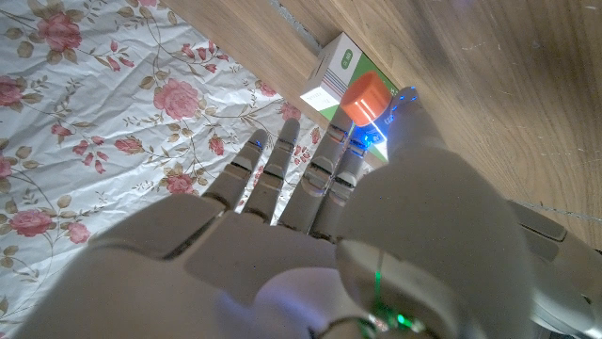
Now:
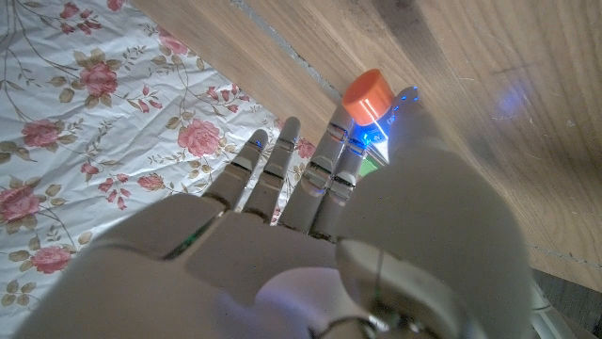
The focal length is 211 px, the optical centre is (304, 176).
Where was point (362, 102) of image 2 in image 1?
moved
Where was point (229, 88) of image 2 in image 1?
[206, 46]
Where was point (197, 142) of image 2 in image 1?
[174, 104]
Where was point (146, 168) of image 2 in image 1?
[122, 130]
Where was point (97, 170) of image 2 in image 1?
[69, 132]
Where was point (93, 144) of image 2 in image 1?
[62, 104]
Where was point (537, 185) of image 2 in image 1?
[509, 126]
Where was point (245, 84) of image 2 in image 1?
[223, 41]
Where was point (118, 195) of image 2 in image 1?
[95, 158]
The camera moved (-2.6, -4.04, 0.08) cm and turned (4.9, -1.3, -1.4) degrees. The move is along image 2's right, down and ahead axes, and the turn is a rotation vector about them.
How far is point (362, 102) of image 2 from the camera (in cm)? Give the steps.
Same point in image 1: it moved, so can't triangulate
Depth ≈ 11.6 cm
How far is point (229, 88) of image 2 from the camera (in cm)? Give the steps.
Same point in image 1: (206, 46)
Lens distortion: small, but non-square pixels can throw off triangulation
Depth ≈ 49.3 cm
